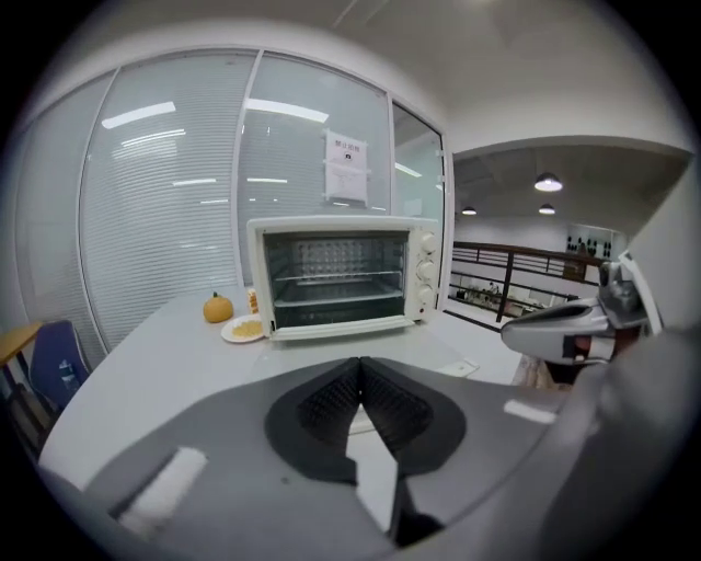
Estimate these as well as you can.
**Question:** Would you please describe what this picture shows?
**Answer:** A wide-angle view from a robot's gripper shows a white toaster oven on a white table, with a small pumpkin and a plate of food beside it, in front of glass partitions with blinds.

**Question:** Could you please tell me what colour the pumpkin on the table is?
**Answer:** Orange

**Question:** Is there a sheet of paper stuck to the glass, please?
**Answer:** Yes, there is a white sheet of paper on the glass.

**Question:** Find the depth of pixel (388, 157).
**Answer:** 1123 mm

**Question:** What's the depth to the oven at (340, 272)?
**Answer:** 585 mm

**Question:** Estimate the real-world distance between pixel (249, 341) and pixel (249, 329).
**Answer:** 48 mm

